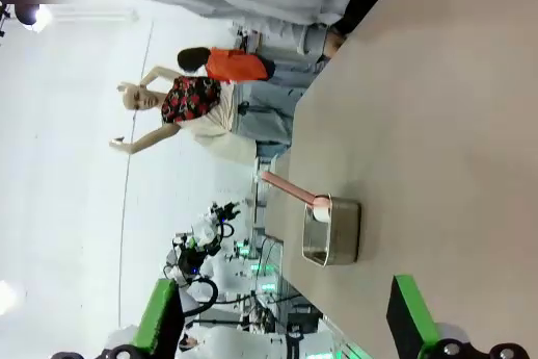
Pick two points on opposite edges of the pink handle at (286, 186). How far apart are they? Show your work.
True span ≈ 10.9 cm
Edge pixels: (261, 173), (314, 201)
Span in the image = √((314 - 261)² + (201 - 173)²) = 60 px
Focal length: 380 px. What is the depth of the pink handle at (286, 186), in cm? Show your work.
Distance from the camera = focal length × true span / span in the image = 380 × 10.9 / 60 = 69.0 cm
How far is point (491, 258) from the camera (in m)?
0.306
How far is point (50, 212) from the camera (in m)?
4.299
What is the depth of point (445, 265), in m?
0.377
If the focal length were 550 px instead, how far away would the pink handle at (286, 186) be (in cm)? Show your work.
Distance from the camera = focal length × true span / span in the image = 550 × 10.9 / 60 = 99.9 cm
